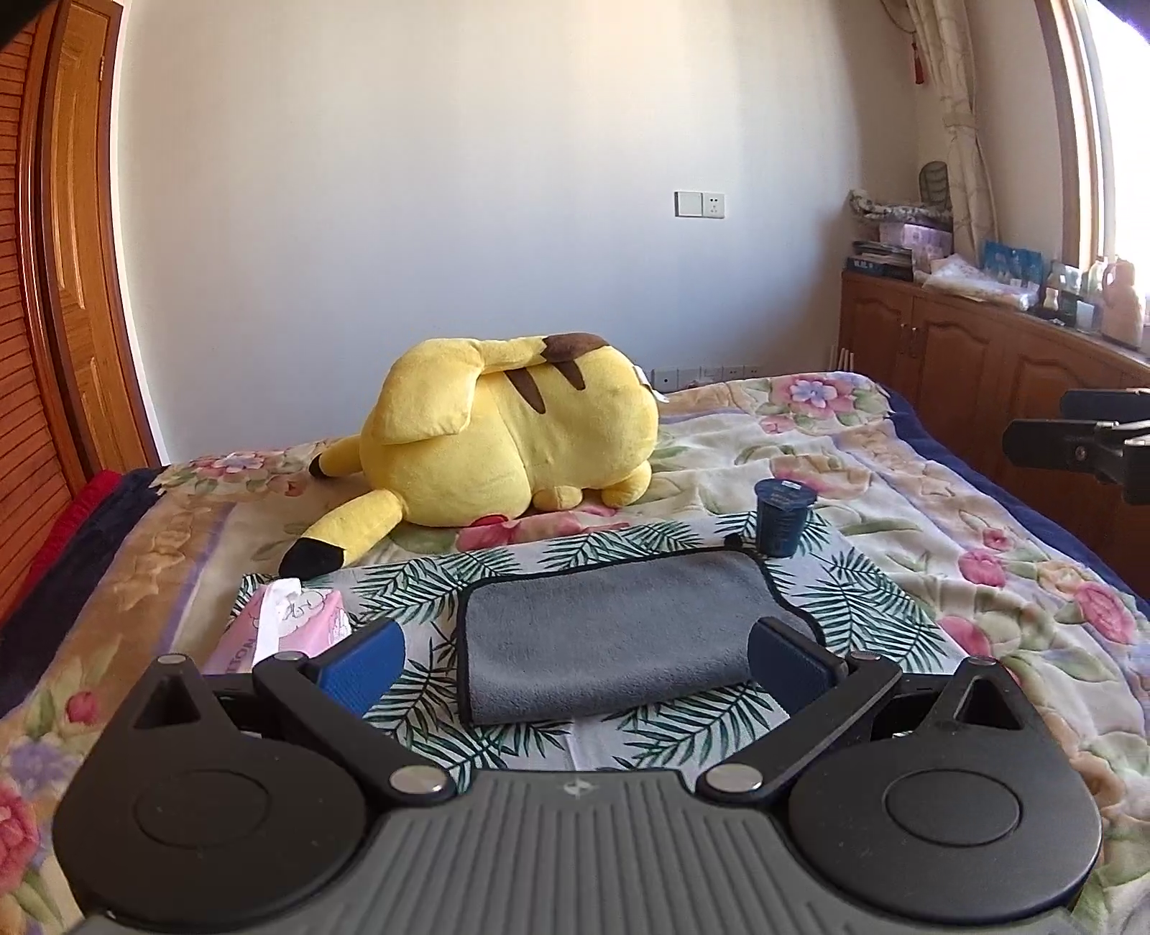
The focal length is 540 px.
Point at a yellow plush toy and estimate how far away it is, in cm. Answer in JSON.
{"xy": [473, 430], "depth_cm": 60.6}
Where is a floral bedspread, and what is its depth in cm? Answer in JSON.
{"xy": [1004, 595], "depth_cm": 45.5}
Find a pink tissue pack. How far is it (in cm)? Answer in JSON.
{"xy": [285, 615], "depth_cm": 36.6}
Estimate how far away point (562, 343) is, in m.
0.64
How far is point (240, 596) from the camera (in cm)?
46.8
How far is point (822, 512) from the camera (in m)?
0.65
